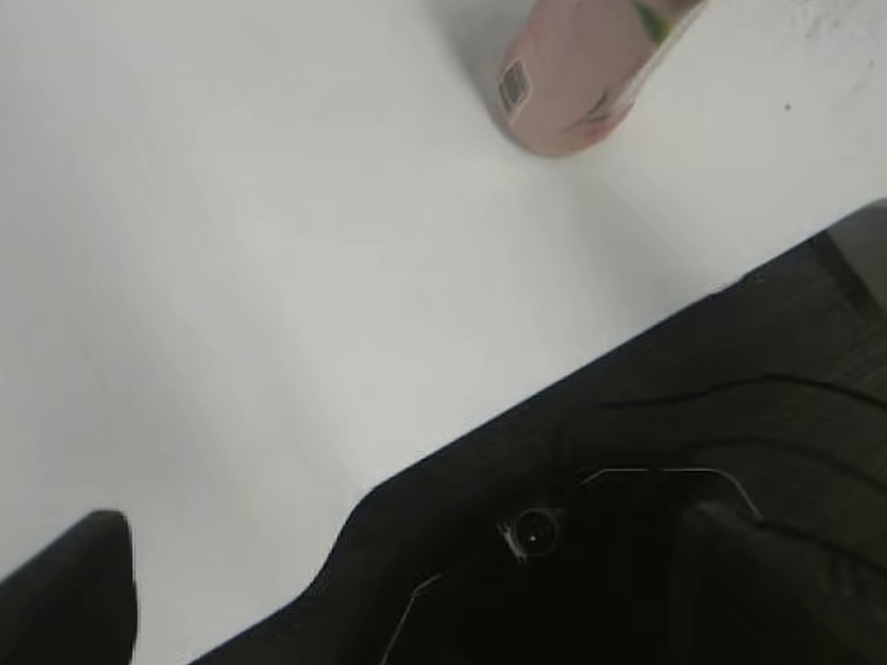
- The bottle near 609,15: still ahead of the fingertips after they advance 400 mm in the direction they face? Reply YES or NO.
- NO
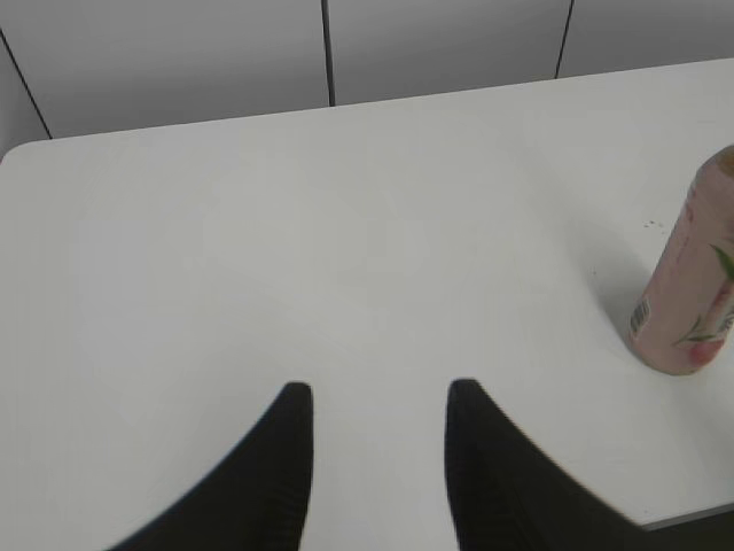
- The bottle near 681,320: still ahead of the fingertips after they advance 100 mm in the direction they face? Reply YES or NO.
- YES
